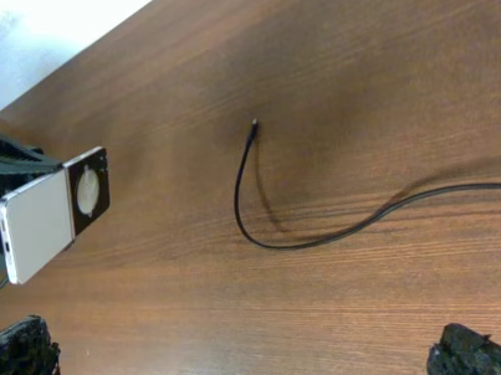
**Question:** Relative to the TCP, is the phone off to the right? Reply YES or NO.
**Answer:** NO

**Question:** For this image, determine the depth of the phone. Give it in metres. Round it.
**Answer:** roughly 0.34 m

